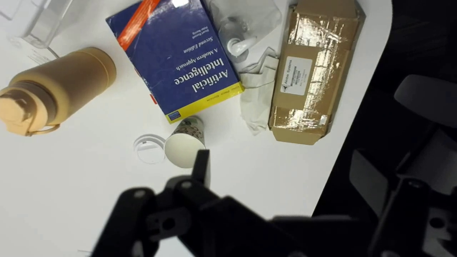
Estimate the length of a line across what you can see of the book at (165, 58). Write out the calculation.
Real size ≈ 18.1 cm
Endpoints: (137, 72), (217, 35)
Size in the image = √((217 - 137)² + (72 - 35)²) = 88 px
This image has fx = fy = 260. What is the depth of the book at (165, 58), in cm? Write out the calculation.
Depth = focal length × real size / size in the image = 260 × 18.1 / 88 = 53.5 cm
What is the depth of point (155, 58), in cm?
52.7
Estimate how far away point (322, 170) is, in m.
0.729
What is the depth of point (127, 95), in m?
0.607
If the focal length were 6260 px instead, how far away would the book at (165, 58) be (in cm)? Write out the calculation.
Depth = focal length × real size / size in the image = 6260 × 18.1 / 88 = 1287.6 cm
